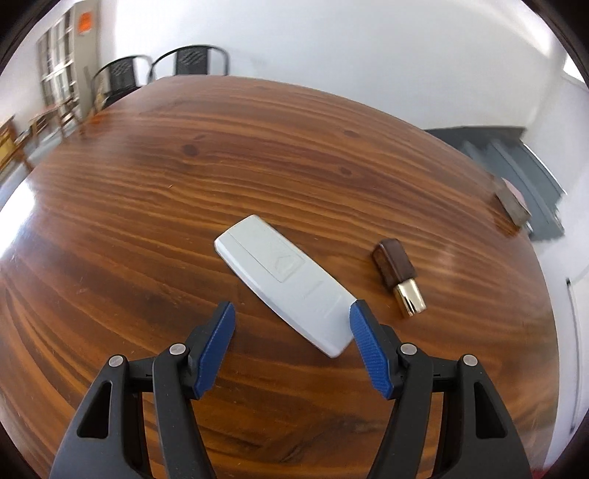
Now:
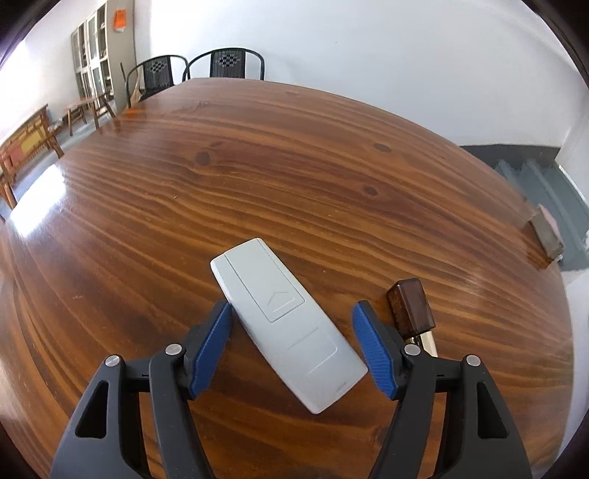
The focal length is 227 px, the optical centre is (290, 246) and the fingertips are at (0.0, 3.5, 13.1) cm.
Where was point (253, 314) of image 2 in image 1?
[262, 278]
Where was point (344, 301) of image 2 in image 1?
[336, 262]
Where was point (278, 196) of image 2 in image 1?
[266, 179]
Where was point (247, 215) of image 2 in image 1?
[241, 196]
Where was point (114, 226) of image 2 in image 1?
[111, 218]
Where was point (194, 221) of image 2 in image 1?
[193, 206]
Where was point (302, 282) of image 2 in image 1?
[299, 247]
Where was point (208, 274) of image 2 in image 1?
[215, 249]
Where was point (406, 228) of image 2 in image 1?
[380, 201]
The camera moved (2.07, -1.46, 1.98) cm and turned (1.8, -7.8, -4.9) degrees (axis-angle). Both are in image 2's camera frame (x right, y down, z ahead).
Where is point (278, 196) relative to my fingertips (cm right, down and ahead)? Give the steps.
Match in image 1: (266, 179)
Lens distortion: small
Corrected for the turn = (266, 179) rotated by (-1.8, 7.8, 4.9) degrees = (302, 186)
Parallax in x = 302 − 278 = 24 px
Pixels from centre = 302 − 290 = 12 px
Depth = (focal length × move right − pixels from centre × move ahead) / parallax = (227 × 2.07 − 12 × 1.98) / 24 = (469.89 − 23.76) / 24 = 446.13 / 24 = 18.6 cm
Right of the camera = (x − centre x) × depth / focal length = (278 − 290) × 18.6 / 227 = -1.0 cm
Down from the camera = (y − centre y) × depth / focal length = (196 − 246) × 18.6 / 227 = -4.1 cm
Offset = (right, down, depth) − fingertips = (-1.0, -4.1, 18.6) − (0.0, 3.5, 13.1) = (-1.0, -7.6, 5.5) cm
If I closed now, would that point be between the fingertips? no
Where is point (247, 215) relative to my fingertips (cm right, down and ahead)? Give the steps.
Match in image 1: (241, 196)
Lens distortion: small
Corrected for the turn = (241, 196) rotated by (-1.8, 7.8, 4.9) degrees = (277, 202)
Parallax in x = 277 − 247 = 30 px
Pixels from centre = 277 − 290 = -13 px
Depth = (focal length × move right − pixels from centre × move ahead) / parallax = (227 × 2.07 − (-13) × 1.98) / 30 = (469.89 − (-25.74)) / 30 = 495.63 / 30 = 16.5 cm
Right of the camera = (x − centre x) × depth / focal length = (247 − 290) × 16.5 / 227 = -3.1 cm
Down from the camera = (y − centre y) × depth / focal length = (215 − 246) × 16.5 / 227 = -2.3 cm
Offset = (right, down, depth) − fingertips = (-3.1, -2.3, 16.5) − (0.0, 3.5, 13.1) = (-3.1, -5.8, 3.4) cm
If I closed now, would that point be between the fingertips? no
